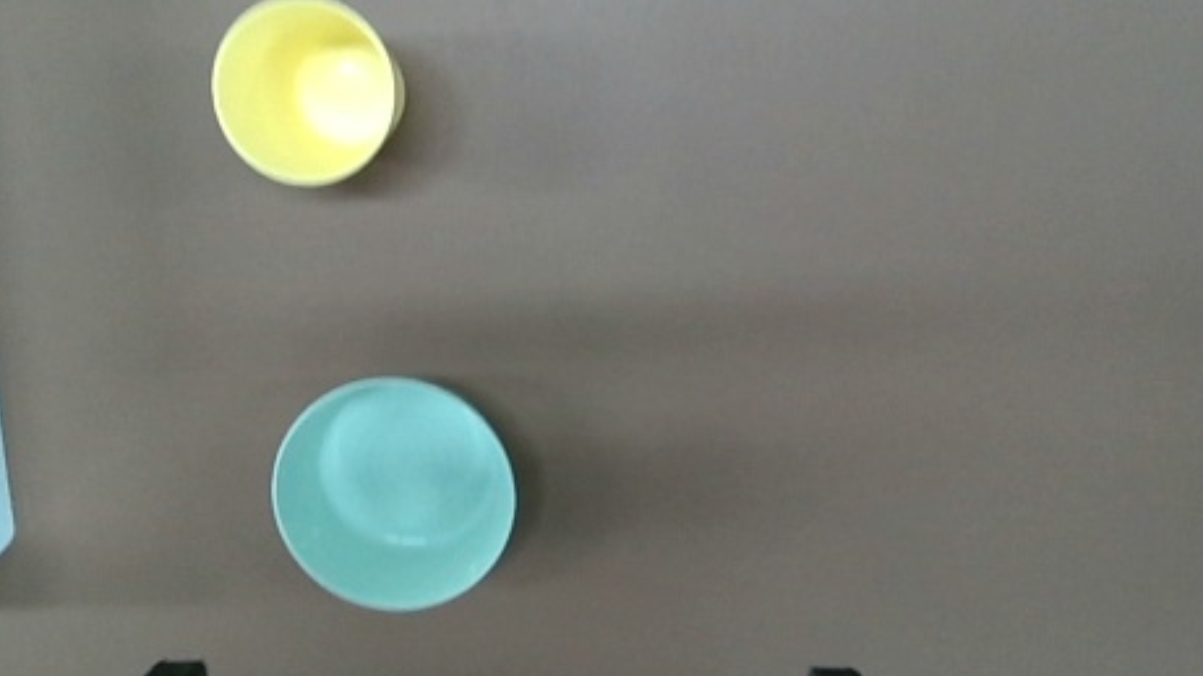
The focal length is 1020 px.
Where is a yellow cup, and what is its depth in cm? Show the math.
Position in the image: (311, 95)
Edges: (236, 21), (371, 156)
Span in pixels = sqrt((371 - 236)^2 + (156 - 21)^2) = 191 px
Real span ≈ 8.9 cm
Depth = focal length * real span / span in pixels = 1020 * 8.9 / 191 = 47.5 cm
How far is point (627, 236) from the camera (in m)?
0.515
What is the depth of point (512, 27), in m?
0.493
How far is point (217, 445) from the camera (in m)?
0.543
